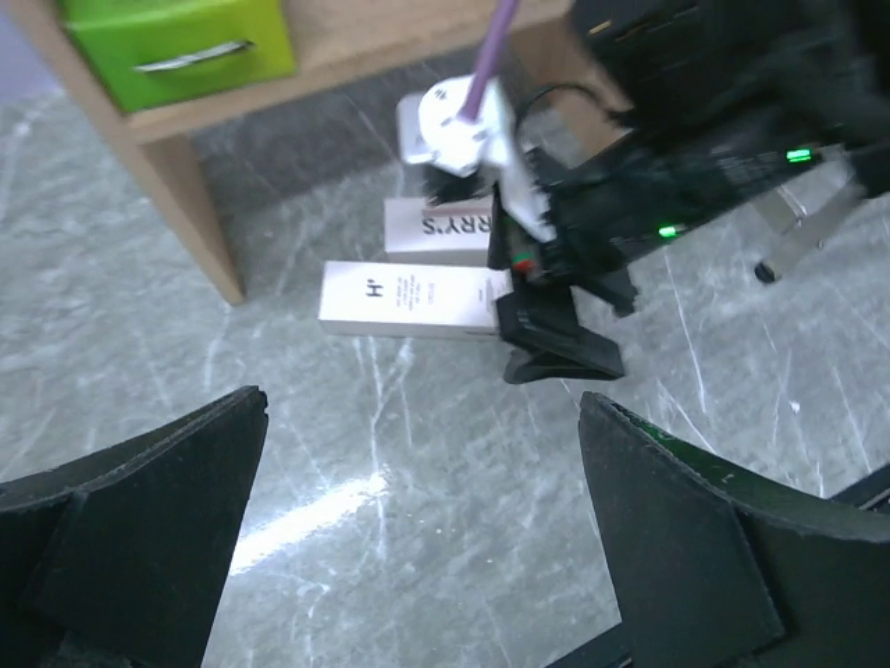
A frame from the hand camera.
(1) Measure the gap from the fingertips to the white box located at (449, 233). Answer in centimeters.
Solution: 35.5cm
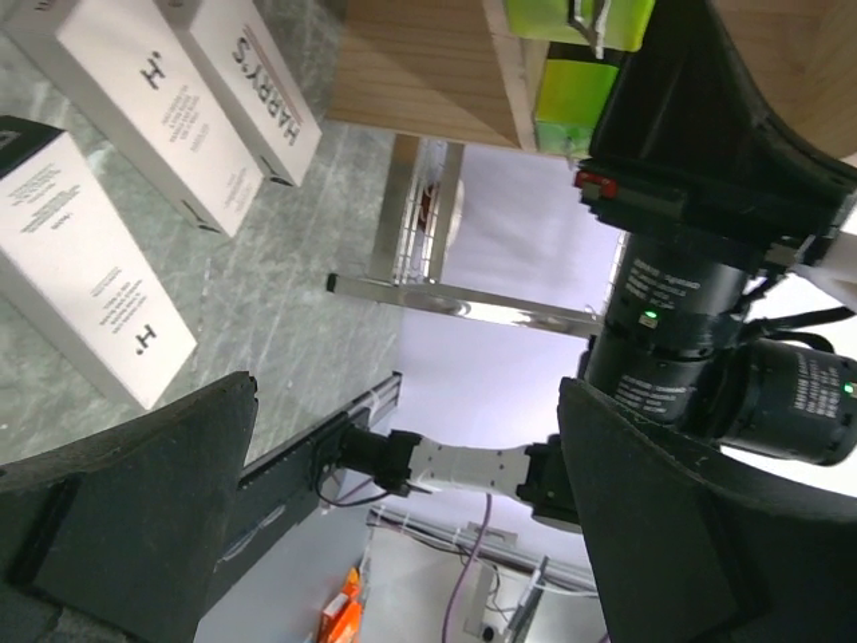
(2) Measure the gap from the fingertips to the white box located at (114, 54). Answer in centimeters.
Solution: 22.8cm
